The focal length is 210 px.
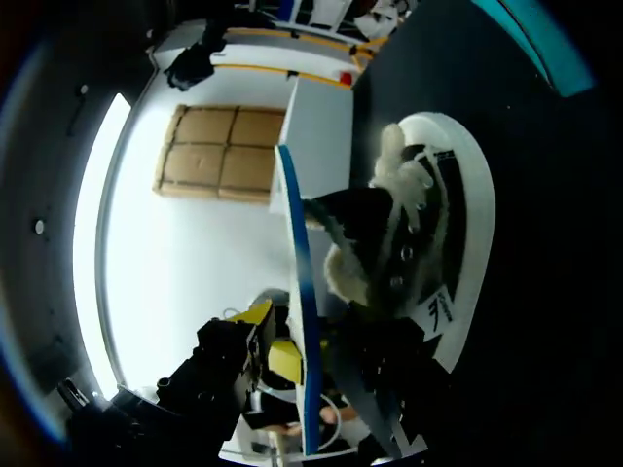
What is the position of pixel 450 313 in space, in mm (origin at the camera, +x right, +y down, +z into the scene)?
(94, 57, 109)

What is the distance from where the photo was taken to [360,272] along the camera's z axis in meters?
0.103

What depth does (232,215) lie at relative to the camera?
4.901ft

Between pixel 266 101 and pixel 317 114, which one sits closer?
pixel 317 114

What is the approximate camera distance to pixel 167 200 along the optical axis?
1.372 m

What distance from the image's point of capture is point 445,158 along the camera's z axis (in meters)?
0.117

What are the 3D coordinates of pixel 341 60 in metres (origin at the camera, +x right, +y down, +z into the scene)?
(0.287, -1.671, 1.509)

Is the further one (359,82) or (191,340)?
(191,340)

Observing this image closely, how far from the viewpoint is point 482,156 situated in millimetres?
109

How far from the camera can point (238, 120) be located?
1426 mm

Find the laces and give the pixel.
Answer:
(399, 174)

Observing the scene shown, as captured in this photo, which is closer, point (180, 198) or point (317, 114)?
point (317, 114)

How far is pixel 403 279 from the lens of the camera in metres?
0.108

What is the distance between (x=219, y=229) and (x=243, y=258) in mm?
292

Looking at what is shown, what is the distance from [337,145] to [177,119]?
5.558 ft

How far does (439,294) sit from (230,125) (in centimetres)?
173.8

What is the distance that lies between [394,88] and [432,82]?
9.7 centimetres

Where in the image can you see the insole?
[297,291]

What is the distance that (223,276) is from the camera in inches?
57.15
